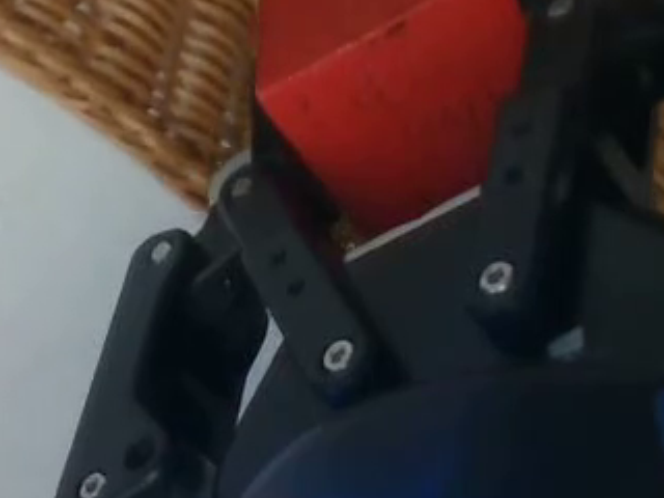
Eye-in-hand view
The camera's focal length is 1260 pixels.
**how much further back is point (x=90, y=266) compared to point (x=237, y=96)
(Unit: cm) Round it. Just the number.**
10

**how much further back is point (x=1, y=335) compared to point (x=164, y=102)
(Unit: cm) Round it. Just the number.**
13

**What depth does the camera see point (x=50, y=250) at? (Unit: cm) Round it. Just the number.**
43

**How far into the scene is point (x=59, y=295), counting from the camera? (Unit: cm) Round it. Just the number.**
44

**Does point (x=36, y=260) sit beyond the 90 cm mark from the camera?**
No.

